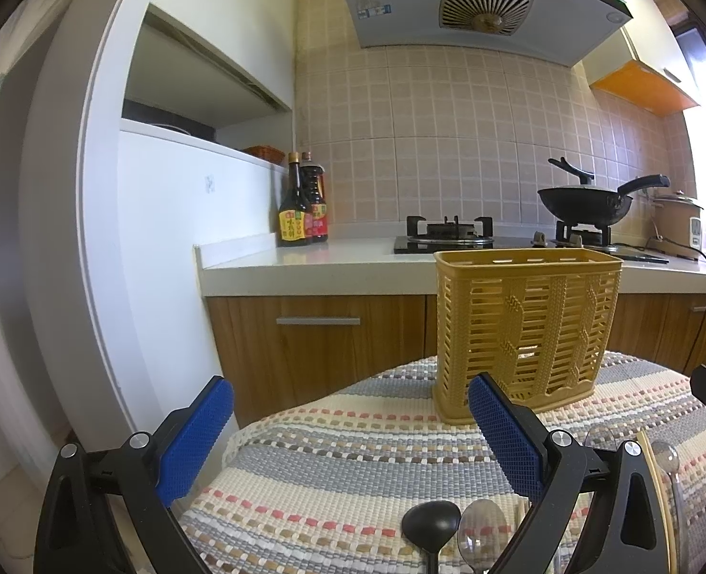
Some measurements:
the spot at pixel 271,354 distance from lens - 51.4 centimetres
the spot at pixel 268,96 distance from lens - 77.6 centimetres
the spot at pixel 403,244 distance from lens - 61.6 centimetres
the spot at pixel 295,434 distance from lens - 23.9 centimetres
the spot at pixel 321,335 distance from lens - 48.6 centimetres
the spot at pixel 454,504 distance from lens - 14.6 centimetres
